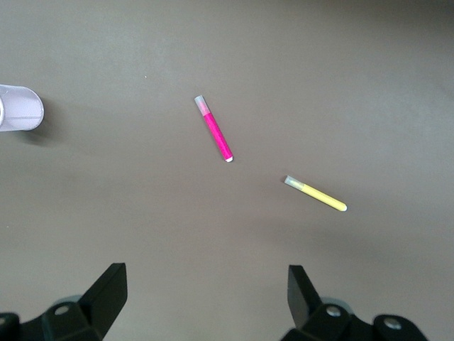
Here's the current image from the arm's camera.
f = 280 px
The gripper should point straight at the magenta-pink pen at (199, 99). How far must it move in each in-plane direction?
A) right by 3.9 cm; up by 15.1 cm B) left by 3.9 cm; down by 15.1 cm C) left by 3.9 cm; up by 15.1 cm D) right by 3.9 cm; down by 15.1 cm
C
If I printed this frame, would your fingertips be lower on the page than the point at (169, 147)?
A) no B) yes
B
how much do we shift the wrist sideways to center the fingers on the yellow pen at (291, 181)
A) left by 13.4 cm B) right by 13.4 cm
B
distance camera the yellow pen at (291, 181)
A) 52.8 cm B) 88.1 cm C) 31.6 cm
A
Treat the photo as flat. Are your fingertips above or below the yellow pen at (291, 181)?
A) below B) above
A
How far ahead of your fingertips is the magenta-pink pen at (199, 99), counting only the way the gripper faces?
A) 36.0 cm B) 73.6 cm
A
